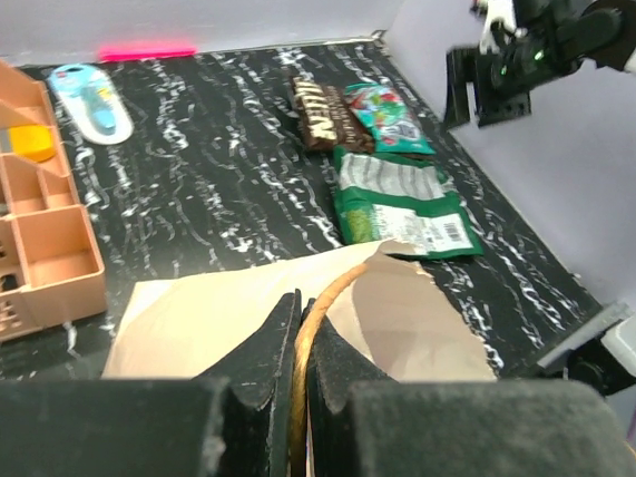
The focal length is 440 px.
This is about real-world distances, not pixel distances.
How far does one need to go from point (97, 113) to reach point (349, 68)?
501 mm

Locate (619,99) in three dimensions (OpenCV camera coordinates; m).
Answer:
(0.468, -0.215, 0.686)

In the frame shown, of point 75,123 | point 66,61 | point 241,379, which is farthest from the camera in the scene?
point 66,61

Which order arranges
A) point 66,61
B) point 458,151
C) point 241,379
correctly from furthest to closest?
point 458,151 > point 66,61 > point 241,379

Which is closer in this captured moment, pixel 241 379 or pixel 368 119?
pixel 241 379

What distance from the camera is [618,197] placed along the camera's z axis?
0.721 m

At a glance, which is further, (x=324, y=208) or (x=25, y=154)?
(x=324, y=208)

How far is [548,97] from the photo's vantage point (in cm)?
77.1

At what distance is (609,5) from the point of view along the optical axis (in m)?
0.416

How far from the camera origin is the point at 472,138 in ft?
2.925

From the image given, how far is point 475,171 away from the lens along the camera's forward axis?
84.8cm

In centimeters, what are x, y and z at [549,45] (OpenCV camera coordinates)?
(24.6, -20.5, 47.0)

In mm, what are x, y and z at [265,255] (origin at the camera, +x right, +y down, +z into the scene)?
(-70, 23, 584)

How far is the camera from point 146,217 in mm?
553

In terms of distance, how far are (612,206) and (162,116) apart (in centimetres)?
74.1

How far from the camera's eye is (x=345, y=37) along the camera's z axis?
0.955 m

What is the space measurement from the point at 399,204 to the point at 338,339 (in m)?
0.595

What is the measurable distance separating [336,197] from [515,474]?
634mm

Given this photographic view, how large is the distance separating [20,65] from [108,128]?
0.587 feet

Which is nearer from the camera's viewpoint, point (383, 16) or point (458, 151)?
point (458, 151)

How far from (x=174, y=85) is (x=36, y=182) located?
30.2 centimetres

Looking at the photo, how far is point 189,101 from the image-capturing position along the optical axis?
2.273 ft

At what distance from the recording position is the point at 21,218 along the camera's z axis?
16.09 inches
